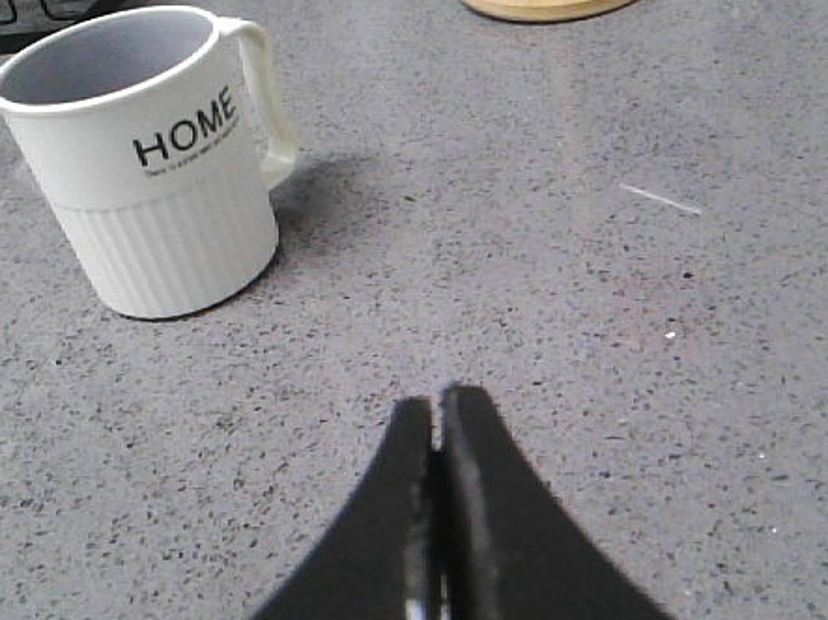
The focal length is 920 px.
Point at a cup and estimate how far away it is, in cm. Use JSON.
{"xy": [122, 111], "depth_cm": 30.3}
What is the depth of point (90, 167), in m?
0.312
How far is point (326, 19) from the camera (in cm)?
58.4
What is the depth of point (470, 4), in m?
0.551
